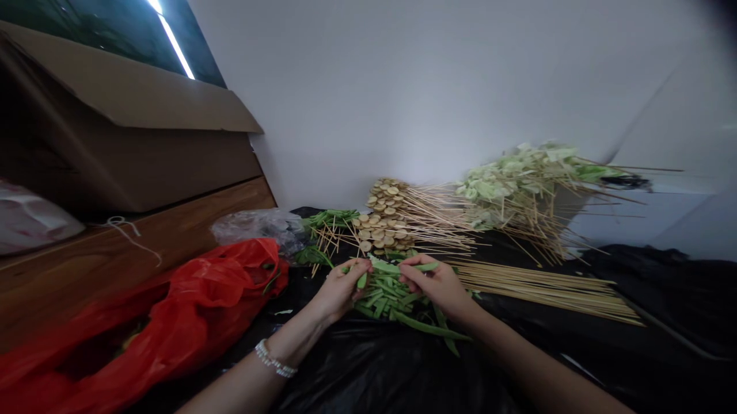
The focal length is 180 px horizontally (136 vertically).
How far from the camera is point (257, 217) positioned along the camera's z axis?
0.45 metres

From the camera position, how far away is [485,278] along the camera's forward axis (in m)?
0.38

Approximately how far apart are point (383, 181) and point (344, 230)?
0.775 ft

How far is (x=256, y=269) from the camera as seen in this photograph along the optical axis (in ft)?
1.15

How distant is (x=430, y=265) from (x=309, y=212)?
559mm

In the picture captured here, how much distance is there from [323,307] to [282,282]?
169mm

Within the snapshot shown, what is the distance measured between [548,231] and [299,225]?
63.8cm

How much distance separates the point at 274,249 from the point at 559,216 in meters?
0.70

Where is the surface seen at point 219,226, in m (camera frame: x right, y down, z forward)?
(-0.371, 0.054, 0.428)

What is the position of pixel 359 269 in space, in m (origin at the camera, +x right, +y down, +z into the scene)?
(-0.025, 0.125, 0.282)

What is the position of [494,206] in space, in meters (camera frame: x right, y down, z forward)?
(0.373, -0.013, 0.559)

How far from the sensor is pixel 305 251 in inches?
18.15

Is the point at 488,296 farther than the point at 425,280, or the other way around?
the point at 488,296

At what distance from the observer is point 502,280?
377 mm

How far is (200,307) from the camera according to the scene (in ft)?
0.96

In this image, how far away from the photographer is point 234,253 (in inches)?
13.93

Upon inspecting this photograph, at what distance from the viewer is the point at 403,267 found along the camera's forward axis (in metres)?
0.28

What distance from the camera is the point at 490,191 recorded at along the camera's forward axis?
20.90 inches

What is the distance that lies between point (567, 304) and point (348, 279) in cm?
39.0
